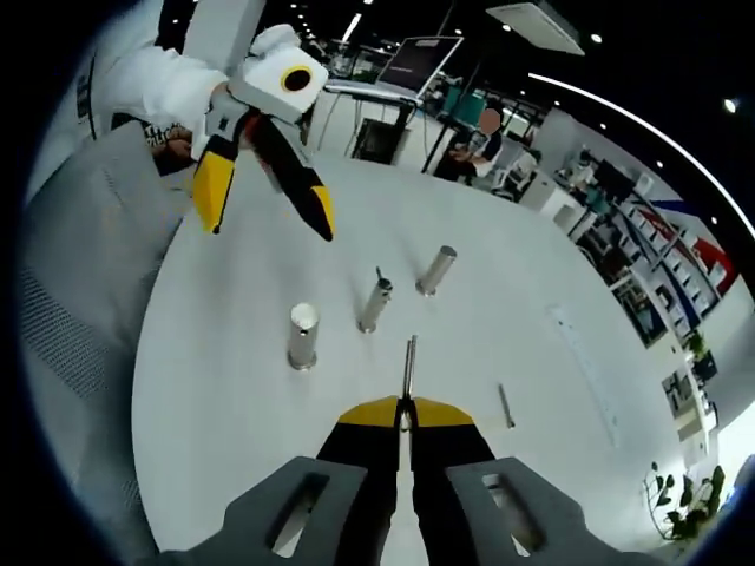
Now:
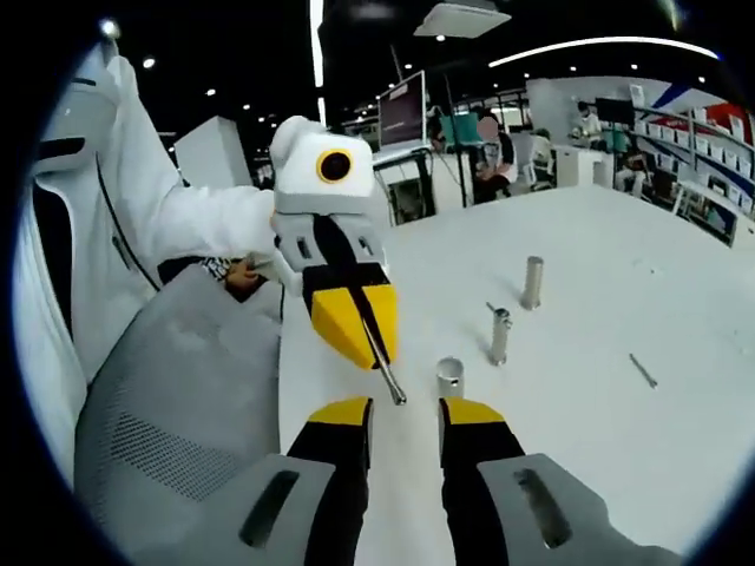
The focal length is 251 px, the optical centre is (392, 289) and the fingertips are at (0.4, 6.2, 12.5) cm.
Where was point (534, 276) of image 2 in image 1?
[441, 265]
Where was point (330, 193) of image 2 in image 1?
[279, 98]
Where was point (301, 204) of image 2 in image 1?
[251, 96]
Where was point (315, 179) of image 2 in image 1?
[275, 83]
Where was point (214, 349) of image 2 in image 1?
[121, 212]
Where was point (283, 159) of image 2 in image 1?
[260, 56]
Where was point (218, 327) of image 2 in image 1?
[133, 191]
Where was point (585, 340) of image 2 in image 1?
[459, 350]
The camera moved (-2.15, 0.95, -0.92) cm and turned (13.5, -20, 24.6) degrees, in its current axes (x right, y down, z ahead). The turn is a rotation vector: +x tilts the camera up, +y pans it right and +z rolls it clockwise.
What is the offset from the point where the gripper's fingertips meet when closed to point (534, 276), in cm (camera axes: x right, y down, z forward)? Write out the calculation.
Match in image 1: (441, 265)
Lens distortion: too large to triangulate
Estimated depth ≈ 25.3 cm
Right of the camera ≈ 16.2 cm
Down from the camera ≈ -1.4 cm
From the fingertips = (right, down, depth) - fingertips = (16.2, -1.4, 25.3) - (0.4, 6.2, 12.5) = (15.8, -7.6, 12.8) cm
Between the fingers? no
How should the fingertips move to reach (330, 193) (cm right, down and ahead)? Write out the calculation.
Match in image 1: (279, 98)
Lens distortion: too large to triangulate
Estimated depth ≈ 17.4 cm
Right of the camera ≈ -4.6 cm
Down from the camera ≈ -7.1 cm
From the fingertips = (right, down, depth) - fingertips = (-4.6, -7.1, 17.4) - (0.4, 6.2, 12.5) = (-5.0, -13.3, 4.9) cm
Between the fingers? no
